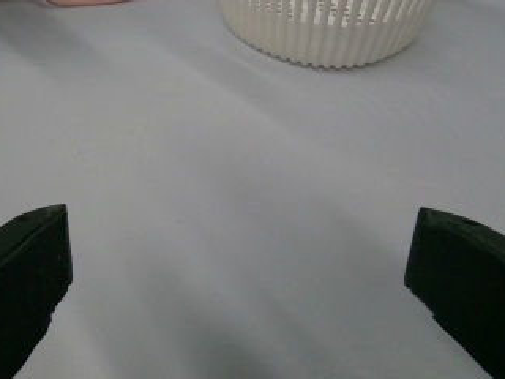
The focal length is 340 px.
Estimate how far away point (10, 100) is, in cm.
24.1
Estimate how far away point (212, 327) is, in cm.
13.7
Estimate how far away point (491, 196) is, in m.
0.159
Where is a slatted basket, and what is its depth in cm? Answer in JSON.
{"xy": [327, 27], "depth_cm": 20.1}
